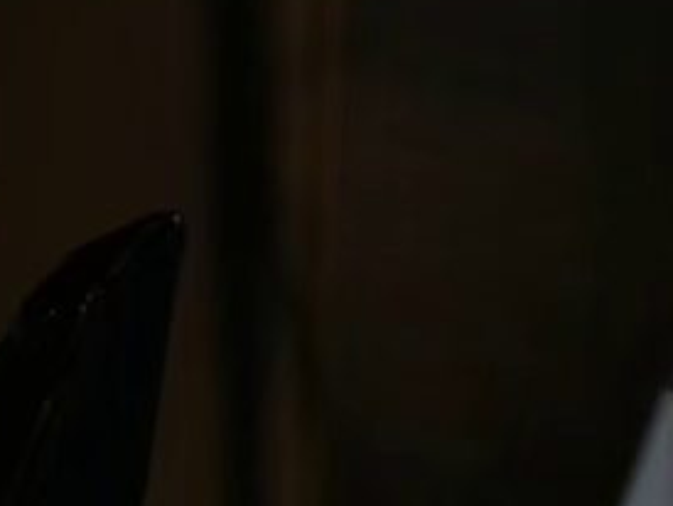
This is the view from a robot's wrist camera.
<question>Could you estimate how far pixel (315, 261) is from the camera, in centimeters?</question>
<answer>About 14.7 centimeters</answer>
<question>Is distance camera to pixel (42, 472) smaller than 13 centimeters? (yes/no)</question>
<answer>Yes</answer>
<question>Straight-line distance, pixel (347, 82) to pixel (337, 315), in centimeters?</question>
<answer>About 4.6 centimeters</answer>
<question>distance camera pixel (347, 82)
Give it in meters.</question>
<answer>About 0.122 meters</answer>
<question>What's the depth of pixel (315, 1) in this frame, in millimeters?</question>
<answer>About 114 millimeters</answer>
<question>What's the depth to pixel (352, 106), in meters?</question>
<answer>About 0.125 meters</answer>
